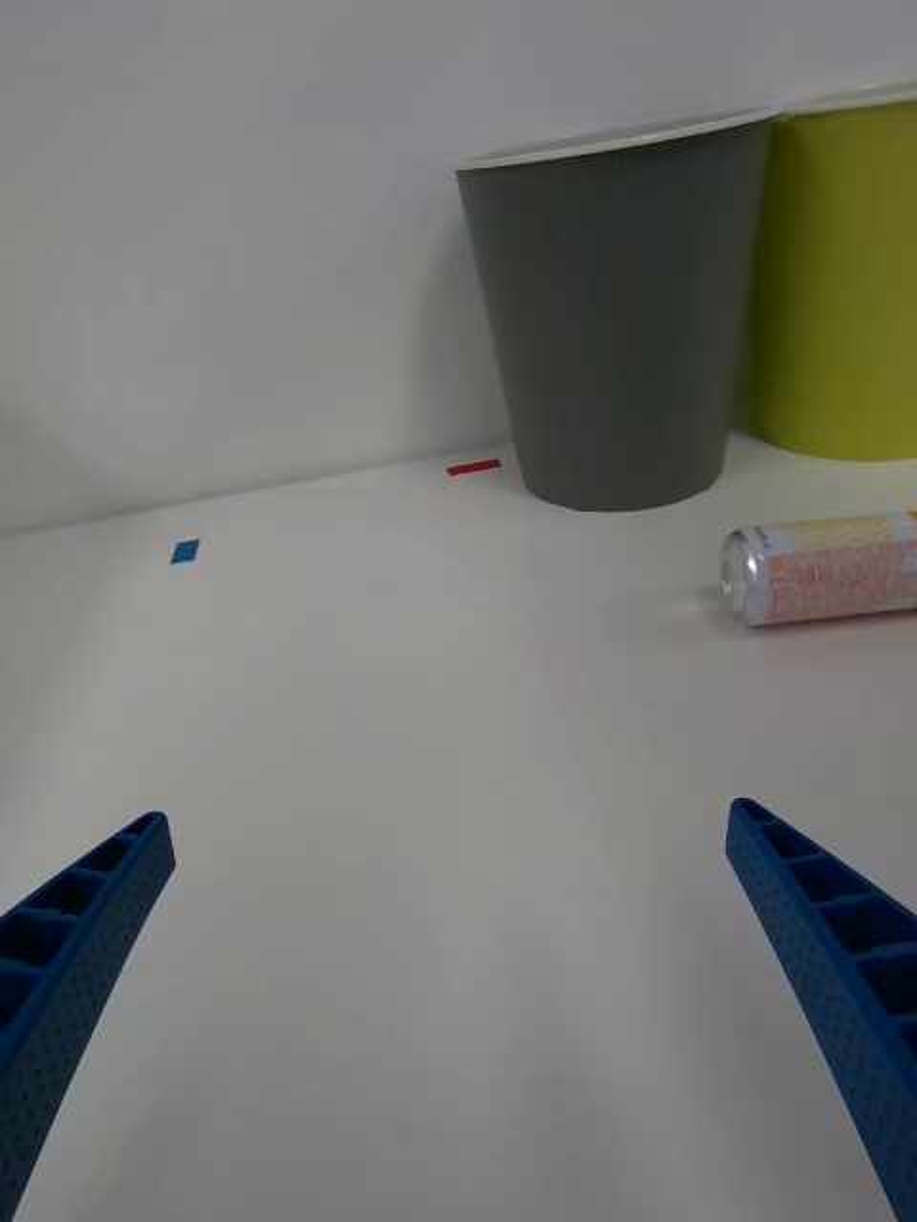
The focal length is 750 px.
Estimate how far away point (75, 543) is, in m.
0.63
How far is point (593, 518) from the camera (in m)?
0.54
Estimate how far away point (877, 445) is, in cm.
54.5
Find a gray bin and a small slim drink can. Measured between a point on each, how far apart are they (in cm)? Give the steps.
Gray bin: at (616, 302), depth ≈ 45.0 cm
Small slim drink can: at (839, 566), depth ≈ 37.5 cm
Offset across the image ≈ 19.0 cm
Depth offset = 45.0 - 37.5 = 7.5 cm
Straight-line distance = sqrt(offset across the image^2 + depth offset^2) = sqrt(19.0^2 + 7.5^2) = 20.4 cm
